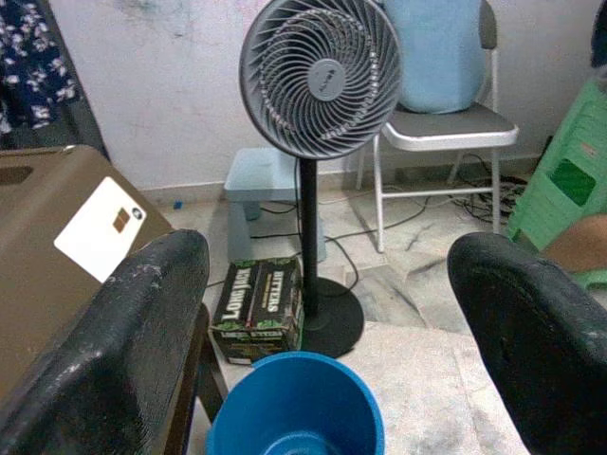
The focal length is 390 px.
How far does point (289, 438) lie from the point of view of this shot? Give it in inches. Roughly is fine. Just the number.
31

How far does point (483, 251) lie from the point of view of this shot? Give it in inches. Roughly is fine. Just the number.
3

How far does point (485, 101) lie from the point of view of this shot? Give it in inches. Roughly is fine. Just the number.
50

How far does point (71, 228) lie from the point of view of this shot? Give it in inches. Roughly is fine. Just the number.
11

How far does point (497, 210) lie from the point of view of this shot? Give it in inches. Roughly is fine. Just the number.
48

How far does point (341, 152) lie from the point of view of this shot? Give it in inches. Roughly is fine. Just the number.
25

